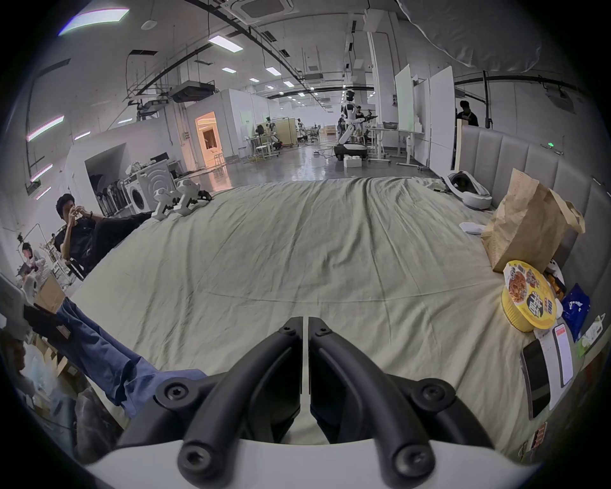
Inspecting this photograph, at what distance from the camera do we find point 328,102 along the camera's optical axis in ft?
16.990

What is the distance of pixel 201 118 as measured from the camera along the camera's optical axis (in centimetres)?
517.3

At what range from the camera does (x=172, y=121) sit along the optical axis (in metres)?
4.483

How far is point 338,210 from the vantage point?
1.951 feet

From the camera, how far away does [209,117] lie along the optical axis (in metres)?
5.177

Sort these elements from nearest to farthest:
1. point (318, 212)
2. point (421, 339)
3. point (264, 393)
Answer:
point (264, 393), point (421, 339), point (318, 212)

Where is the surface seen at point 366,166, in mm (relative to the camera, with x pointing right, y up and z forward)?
(1158, 1512, 3140)

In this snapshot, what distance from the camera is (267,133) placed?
5.373 m

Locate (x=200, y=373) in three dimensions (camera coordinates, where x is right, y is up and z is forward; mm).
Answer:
(-166, -202, 207)

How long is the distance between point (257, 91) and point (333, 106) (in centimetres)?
305.3

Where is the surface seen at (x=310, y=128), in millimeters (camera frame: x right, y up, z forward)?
(163, 4152, 5633)

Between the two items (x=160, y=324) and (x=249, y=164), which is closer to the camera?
(x=160, y=324)

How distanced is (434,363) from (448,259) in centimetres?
26.2

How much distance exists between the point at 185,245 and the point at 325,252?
1.532 feet

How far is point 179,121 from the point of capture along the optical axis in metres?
4.680

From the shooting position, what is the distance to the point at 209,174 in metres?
4.910

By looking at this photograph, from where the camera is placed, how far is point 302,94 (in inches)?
202.85

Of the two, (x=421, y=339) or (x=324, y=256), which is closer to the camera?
(x=421, y=339)

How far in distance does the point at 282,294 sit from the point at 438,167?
3.159 meters

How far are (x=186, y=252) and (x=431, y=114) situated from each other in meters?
3.640

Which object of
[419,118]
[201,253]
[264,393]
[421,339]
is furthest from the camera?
[419,118]

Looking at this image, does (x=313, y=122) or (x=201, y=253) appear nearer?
(x=201, y=253)

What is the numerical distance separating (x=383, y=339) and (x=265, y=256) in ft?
1.050
